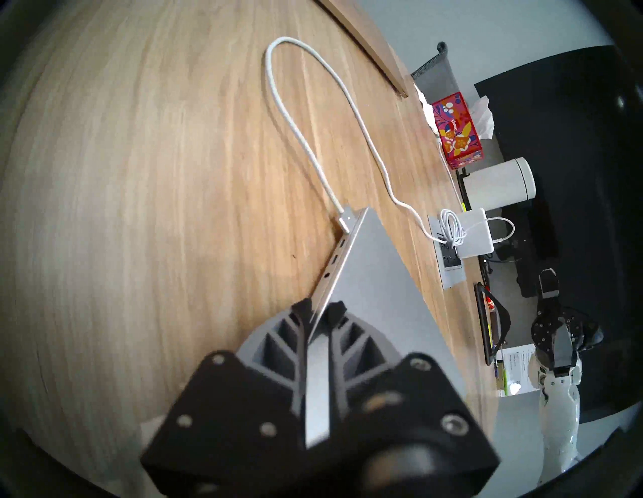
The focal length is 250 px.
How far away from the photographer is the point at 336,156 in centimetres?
19.4

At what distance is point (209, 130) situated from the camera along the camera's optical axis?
108 mm

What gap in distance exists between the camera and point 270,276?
0.12m

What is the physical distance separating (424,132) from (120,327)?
662 millimetres

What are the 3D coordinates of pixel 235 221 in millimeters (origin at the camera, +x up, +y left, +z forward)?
(12, 38, 110)

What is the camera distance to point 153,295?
0.08 m

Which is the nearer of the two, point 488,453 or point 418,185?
point 488,453

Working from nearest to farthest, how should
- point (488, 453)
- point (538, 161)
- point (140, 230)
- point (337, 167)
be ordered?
1. point (488, 453)
2. point (140, 230)
3. point (337, 167)
4. point (538, 161)

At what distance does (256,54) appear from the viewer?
145 millimetres

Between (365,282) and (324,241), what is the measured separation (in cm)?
3.7

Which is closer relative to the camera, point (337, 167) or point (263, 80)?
point (263, 80)

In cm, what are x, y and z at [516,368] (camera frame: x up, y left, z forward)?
(-48.2, -78.0, 82.7)

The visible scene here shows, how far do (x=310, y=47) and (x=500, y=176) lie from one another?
3.117 feet

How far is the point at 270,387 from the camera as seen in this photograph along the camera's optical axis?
0.07 metres

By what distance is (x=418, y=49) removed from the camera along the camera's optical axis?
135.6cm

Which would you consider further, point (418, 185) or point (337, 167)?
point (418, 185)

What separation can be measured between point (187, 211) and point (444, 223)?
0.44 meters

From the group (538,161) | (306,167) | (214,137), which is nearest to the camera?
(214,137)

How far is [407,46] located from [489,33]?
541 mm

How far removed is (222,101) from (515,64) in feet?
5.28

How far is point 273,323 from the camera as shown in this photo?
9.5 cm

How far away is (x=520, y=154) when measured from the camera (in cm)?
92.4

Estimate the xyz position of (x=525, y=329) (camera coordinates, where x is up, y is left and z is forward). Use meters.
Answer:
(-0.375, -0.938, 0.973)
